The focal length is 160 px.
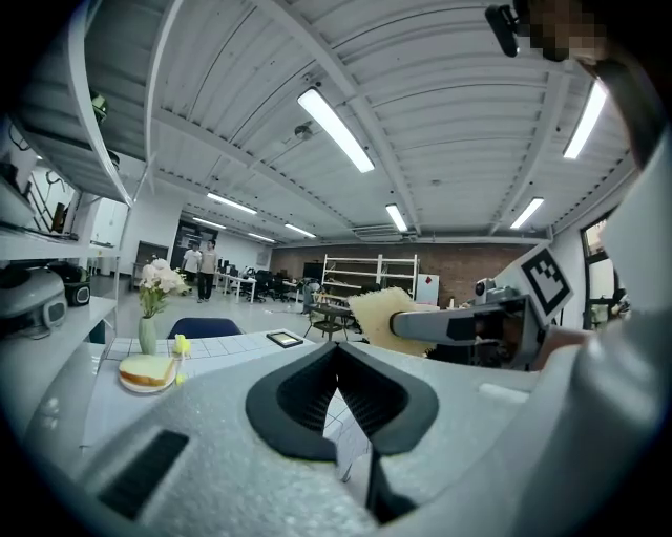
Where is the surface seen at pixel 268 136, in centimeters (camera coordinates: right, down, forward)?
(-97.9, -184.9, 178.7)

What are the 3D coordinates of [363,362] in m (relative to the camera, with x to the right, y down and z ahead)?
(0.015, 0.052, 0.077)

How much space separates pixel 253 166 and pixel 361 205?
2402mm

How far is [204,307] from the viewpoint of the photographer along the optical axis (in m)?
2.90

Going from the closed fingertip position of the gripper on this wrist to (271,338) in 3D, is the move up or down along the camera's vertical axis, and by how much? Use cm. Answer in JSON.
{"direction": "down", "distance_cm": 29.3}

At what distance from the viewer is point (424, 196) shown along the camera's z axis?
2.79 m

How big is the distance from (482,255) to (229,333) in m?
5.50

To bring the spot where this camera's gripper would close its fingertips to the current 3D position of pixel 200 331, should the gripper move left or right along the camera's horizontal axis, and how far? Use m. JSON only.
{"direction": "left", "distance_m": 0.591}

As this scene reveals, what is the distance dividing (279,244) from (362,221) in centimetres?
299.9

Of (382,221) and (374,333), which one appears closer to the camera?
(374,333)

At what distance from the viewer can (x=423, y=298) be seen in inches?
141.07

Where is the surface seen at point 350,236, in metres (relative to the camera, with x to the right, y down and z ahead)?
(0.456, -0.987, 5.275)

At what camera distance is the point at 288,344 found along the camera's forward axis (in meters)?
0.64

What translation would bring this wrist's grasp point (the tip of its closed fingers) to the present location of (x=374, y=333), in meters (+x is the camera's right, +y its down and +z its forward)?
(0.031, 0.017, 0.044)

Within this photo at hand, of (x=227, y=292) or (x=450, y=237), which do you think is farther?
(x=227, y=292)

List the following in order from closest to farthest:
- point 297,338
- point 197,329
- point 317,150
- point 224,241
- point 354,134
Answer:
point 197,329 < point 297,338 < point 354,134 < point 317,150 < point 224,241

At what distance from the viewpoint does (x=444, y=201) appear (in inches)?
108.74

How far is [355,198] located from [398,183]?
1.22 metres

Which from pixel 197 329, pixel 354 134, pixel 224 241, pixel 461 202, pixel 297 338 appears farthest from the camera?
pixel 224 241

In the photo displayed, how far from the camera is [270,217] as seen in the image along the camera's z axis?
4534 mm

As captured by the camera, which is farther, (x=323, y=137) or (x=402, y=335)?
(x=323, y=137)

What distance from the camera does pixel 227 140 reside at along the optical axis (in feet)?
5.74

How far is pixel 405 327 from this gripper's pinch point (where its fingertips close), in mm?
62

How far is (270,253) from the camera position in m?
5.32

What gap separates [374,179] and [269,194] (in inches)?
96.01

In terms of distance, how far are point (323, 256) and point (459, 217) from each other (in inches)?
163.39

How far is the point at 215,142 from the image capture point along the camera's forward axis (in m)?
1.62
